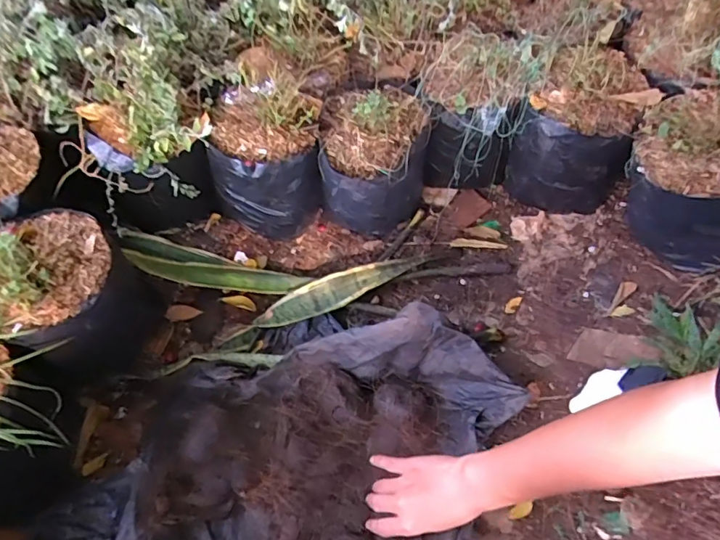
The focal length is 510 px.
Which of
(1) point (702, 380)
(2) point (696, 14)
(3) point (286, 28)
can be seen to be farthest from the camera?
(3) point (286, 28)

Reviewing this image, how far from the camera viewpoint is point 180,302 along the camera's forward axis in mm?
681

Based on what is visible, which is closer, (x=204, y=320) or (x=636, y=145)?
(x=636, y=145)

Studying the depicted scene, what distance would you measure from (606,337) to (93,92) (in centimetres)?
67.8

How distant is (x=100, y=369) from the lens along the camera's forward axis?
62.6cm

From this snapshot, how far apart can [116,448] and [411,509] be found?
350 millimetres

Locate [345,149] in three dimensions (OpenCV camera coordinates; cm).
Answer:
(-1.8, -14.8, 62.6)

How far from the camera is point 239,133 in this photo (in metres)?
0.624

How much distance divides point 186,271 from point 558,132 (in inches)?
19.29

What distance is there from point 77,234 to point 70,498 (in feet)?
0.948

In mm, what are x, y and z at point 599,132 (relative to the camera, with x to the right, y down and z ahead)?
(273, -157, 579)

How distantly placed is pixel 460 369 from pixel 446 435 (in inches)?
3.20

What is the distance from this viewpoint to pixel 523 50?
621mm

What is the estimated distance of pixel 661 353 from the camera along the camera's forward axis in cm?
58.7

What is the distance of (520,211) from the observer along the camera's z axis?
0.729 m

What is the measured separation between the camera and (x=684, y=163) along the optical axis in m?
0.534

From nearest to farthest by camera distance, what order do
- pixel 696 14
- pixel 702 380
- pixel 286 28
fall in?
1. pixel 702 380
2. pixel 696 14
3. pixel 286 28

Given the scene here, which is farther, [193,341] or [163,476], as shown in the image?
[193,341]

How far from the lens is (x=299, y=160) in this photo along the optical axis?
23.88 inches

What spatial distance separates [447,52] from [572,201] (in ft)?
0.841

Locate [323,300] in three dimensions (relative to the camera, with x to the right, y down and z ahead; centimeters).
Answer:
(-4.9, 4.0, 67.4)

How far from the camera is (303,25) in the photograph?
0.662m

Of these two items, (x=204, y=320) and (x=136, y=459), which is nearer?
(x=136, y=459)
